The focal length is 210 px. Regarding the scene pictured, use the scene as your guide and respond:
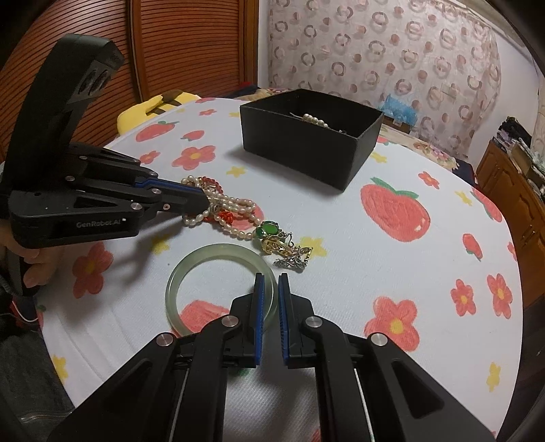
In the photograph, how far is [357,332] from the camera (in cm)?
10.8

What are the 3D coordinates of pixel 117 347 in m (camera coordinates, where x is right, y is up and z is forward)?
(-0.102, -0.078, 0.093)

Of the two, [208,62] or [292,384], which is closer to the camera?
[292,384]

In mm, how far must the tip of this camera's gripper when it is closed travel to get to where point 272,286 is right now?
1

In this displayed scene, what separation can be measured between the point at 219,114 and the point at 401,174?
1.007 ft

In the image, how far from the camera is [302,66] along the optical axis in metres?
1.614

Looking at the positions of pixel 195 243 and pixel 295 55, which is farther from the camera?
pixel 295 55

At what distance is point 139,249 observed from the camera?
144mm

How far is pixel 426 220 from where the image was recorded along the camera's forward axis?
0.167 m

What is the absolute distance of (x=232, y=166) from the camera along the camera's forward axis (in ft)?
0.699

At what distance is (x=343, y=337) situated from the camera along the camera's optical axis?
6.9 cm

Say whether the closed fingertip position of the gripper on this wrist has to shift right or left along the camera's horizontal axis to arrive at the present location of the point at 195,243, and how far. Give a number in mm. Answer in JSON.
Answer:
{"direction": "left", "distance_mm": 58}

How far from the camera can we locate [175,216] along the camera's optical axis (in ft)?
0.550

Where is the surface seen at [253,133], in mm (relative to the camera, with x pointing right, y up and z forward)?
(-19, 102, 207)

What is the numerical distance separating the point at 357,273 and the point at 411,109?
6.688ft

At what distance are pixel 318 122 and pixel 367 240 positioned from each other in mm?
150

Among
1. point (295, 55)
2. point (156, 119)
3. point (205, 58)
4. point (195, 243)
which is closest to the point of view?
point (195, 243)

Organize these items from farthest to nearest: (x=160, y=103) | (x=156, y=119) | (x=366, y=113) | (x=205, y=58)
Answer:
(x=205, y=58) → (x=160, y=103) → (x=156, y=119) → (x=366, y=113)

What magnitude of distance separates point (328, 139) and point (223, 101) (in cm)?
33.3

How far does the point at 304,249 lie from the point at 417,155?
0.266 meters

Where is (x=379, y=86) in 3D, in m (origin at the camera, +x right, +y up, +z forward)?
(0.993, 1.307, 1.400)

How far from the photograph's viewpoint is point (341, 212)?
0.171m

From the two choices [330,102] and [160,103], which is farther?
[160,103]

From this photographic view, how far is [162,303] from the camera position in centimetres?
11.8

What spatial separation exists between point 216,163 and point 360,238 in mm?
166

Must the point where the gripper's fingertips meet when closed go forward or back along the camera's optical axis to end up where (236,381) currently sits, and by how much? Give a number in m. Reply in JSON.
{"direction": "back", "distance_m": 0.038}

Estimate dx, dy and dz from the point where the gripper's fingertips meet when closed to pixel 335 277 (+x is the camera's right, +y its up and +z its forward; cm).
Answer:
(4.1, 0.4, 0.4)
